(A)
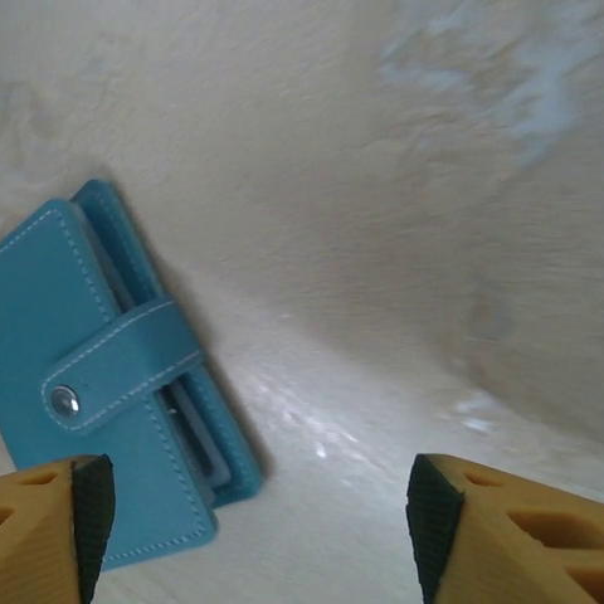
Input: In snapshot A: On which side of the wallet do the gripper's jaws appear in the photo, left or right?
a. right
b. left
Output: a.
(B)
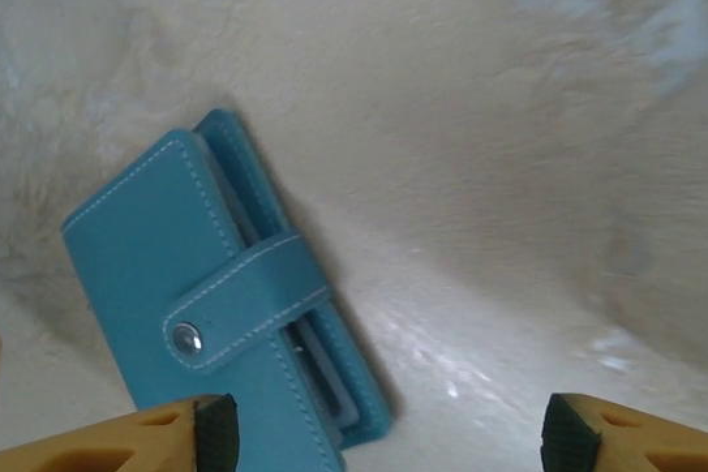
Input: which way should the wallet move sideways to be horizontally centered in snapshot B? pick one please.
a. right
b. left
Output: a.
